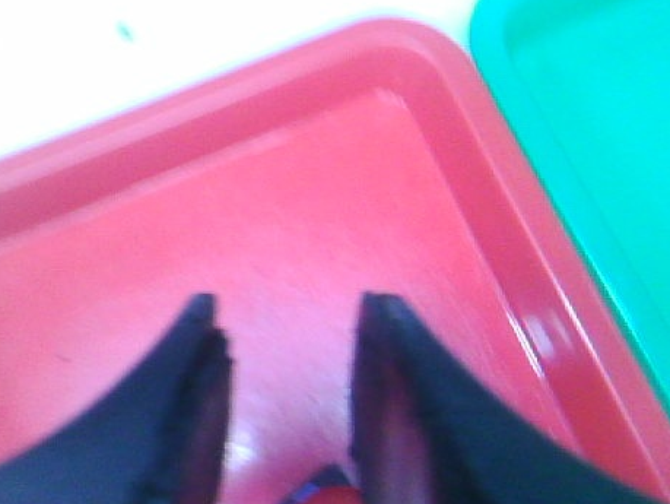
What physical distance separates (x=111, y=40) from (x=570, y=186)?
207 millimetres

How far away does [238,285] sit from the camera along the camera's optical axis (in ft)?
0.955

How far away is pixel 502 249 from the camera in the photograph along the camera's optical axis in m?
0.283

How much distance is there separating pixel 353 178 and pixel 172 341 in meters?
0.209

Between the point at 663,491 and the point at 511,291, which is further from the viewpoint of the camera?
the point at 511,291

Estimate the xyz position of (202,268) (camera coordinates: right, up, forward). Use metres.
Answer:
(-0.054, -0.007, 0.292)

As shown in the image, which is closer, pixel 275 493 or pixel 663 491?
pixel 663 491

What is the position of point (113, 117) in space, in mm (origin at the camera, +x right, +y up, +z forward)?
(-86, 52, 272)

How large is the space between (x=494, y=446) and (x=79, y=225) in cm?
25.0

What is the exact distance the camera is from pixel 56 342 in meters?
0.284

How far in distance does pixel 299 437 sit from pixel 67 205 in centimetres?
13.1

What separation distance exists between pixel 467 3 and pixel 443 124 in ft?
0.232

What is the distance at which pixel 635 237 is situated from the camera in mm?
297

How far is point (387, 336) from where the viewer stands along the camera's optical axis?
107 millimetres

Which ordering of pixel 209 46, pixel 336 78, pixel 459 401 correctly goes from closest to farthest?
pixel 459 401 → pixel 336 78 → pixel 209 46

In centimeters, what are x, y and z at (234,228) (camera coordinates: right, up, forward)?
(-4.2, 1.0, 29.6)

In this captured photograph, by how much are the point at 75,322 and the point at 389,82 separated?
162mm

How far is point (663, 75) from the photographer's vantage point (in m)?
0.313

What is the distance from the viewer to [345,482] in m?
0.265

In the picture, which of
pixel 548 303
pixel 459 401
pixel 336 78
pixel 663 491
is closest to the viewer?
pixel 459 401

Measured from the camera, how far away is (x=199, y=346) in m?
0.099

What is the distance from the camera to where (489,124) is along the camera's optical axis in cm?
27.5

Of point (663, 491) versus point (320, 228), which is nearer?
point (663, 491)
